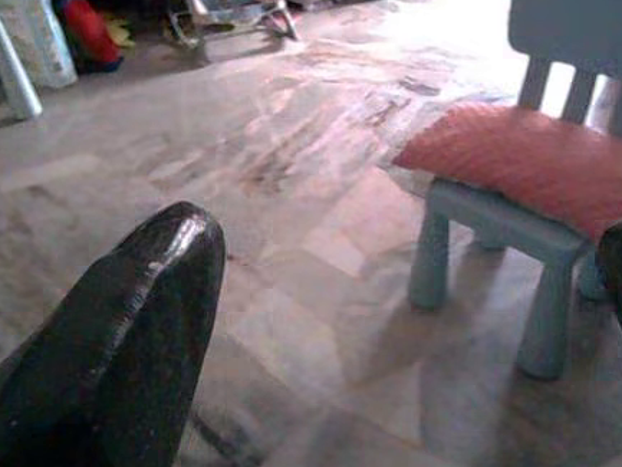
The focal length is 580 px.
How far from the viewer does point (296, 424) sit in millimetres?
1011

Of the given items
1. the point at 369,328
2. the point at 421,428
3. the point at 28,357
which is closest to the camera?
the point at 28,357

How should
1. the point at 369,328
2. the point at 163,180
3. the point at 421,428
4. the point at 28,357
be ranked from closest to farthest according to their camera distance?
the point at 28,357, the point at 421,428, the point at 369,328, the point at 163,180

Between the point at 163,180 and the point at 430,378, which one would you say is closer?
the point at 430,378

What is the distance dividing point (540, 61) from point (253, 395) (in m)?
0.808

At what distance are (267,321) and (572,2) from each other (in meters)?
0.827

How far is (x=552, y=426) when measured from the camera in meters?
0.962

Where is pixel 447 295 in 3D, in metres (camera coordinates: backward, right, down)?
(-1.217, 0.286, 0.129)

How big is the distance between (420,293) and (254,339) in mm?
337

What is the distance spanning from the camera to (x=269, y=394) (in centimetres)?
106.2

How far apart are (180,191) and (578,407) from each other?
1.090 m

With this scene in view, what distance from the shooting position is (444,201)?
3.347 ft

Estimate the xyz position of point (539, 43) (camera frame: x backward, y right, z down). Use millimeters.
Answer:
(-1046, 428, -354)

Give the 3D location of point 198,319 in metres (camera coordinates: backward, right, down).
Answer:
(-0.094, -0.017, 0.013)

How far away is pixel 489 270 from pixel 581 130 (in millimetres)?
388

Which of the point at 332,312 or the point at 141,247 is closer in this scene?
the point at 141,247

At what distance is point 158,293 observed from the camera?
7.8cm

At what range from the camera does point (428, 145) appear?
1.056 m

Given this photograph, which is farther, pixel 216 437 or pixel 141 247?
pixel 216 437

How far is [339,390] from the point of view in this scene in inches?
41.62

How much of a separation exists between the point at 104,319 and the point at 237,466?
38.11 inches

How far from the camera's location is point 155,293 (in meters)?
0.077

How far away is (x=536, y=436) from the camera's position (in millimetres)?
952
